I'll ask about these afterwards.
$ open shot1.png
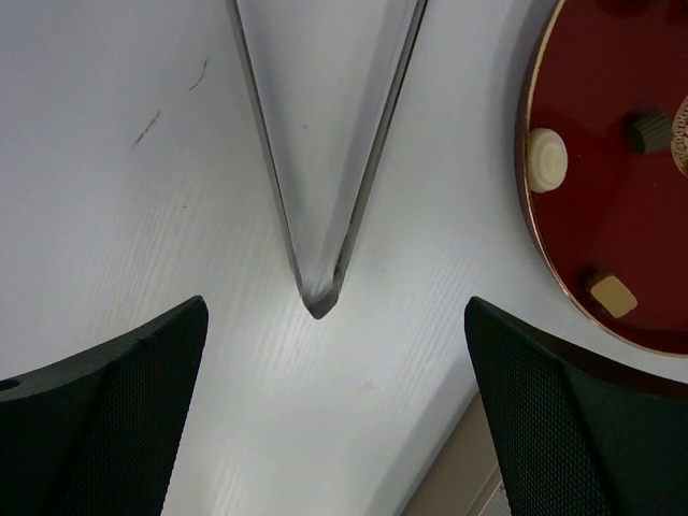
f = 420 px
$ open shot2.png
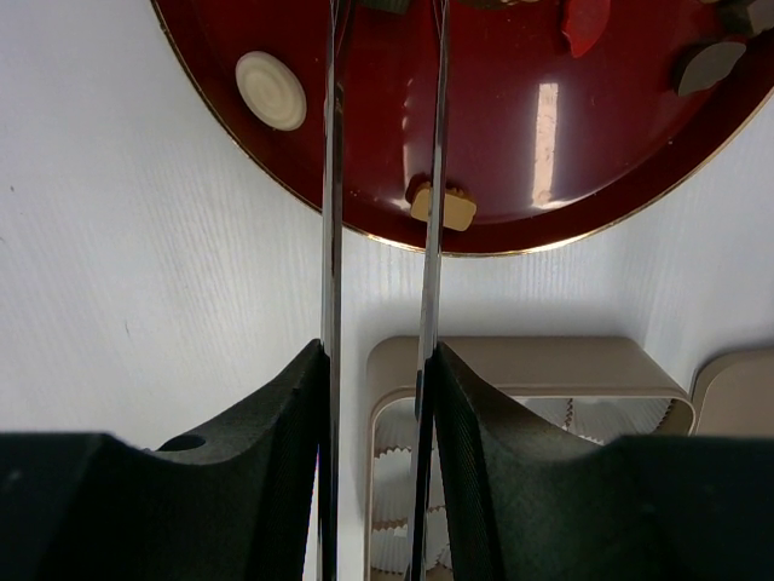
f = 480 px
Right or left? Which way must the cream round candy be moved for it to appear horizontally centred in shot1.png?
left
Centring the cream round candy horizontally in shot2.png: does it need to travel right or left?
right
